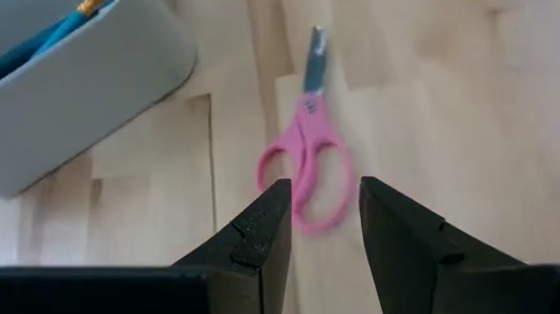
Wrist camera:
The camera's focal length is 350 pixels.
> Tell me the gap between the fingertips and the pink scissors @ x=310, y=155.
roughly 3.5 in
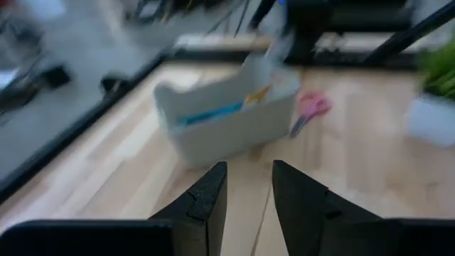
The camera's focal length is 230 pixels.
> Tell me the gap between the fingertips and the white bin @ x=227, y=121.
roughly 7.1 in
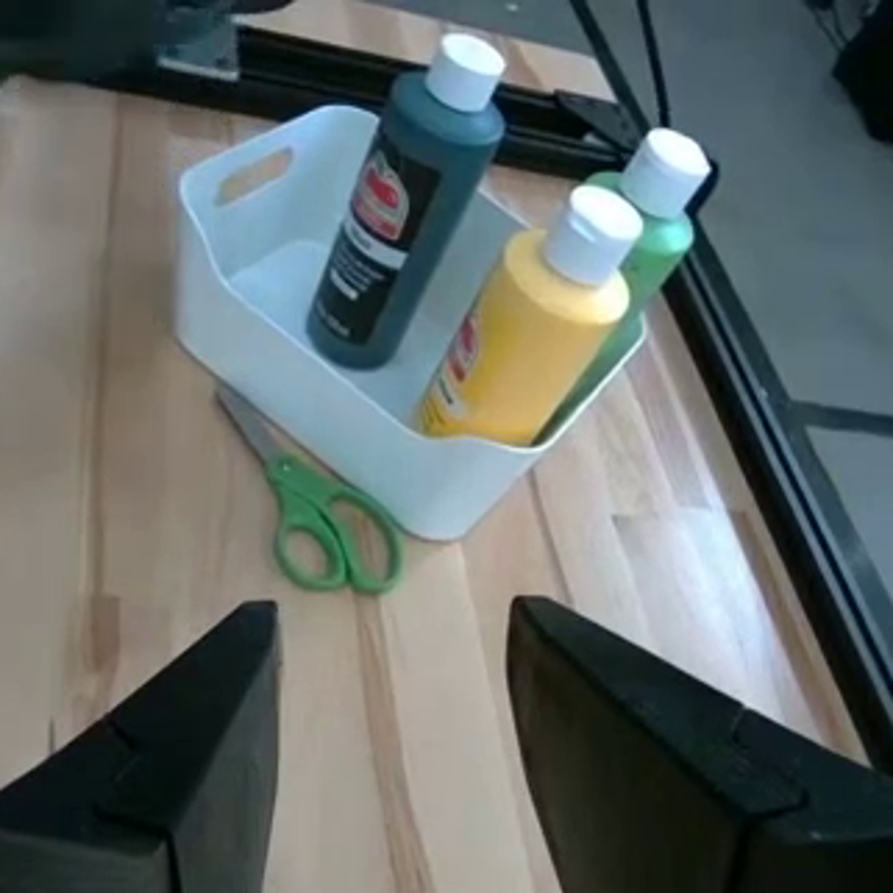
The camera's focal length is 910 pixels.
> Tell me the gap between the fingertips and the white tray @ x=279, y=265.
roughly 16.0 in
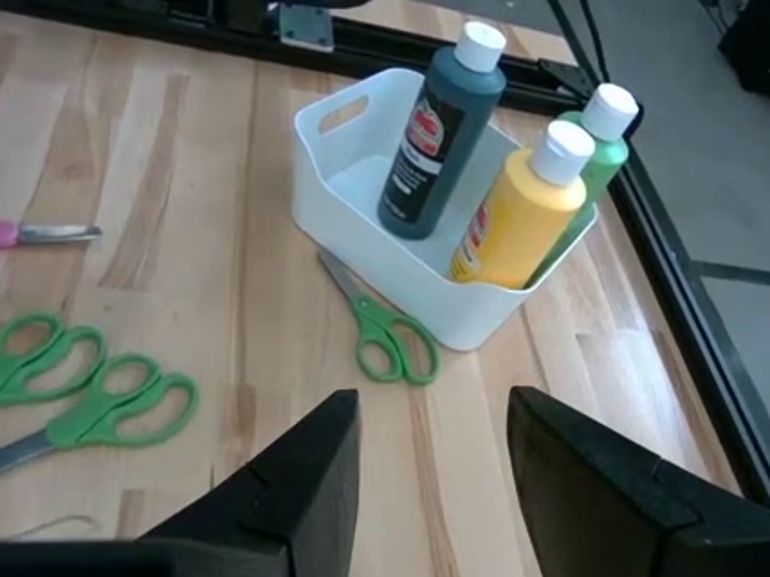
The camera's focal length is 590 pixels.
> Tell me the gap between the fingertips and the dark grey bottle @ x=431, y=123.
roughly 12.1 in
